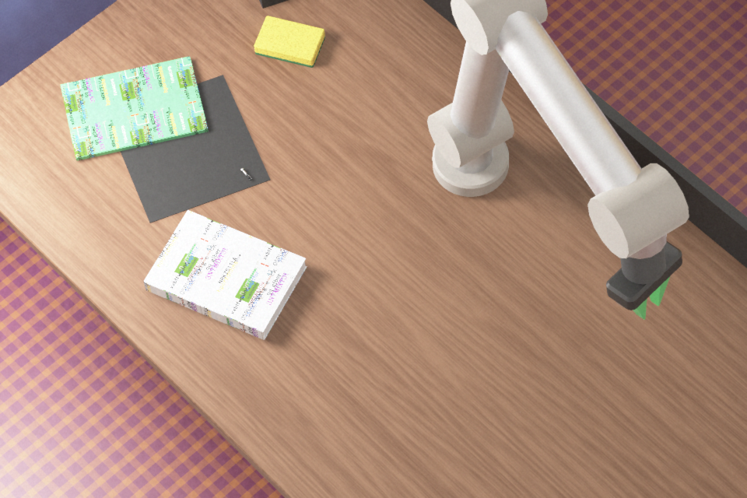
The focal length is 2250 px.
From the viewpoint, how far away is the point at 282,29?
13.716ft

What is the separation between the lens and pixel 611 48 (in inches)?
193.09

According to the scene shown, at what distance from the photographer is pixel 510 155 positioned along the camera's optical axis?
4.051m

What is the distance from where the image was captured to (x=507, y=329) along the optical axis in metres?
3.869

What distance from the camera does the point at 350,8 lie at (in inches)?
166.57

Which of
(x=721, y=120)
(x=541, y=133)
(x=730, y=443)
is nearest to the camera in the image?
(x=730, y=443)

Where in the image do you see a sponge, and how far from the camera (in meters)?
(289, 41), 4.165 meters

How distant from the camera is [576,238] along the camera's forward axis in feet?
12.981

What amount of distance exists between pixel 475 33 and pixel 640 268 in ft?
1.467

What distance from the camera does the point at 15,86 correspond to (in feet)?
13.679

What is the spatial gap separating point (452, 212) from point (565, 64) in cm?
59.5

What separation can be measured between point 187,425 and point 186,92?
727mm

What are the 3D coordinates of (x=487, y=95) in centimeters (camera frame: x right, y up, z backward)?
(18.9, 25.5, -372.6)

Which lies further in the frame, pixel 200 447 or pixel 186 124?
pixel 200 447

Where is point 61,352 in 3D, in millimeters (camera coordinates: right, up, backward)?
(-634, -211, -4572)

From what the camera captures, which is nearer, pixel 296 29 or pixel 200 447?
pixel 296 29

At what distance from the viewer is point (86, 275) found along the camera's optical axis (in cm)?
395.6

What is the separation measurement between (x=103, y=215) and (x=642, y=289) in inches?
41.10
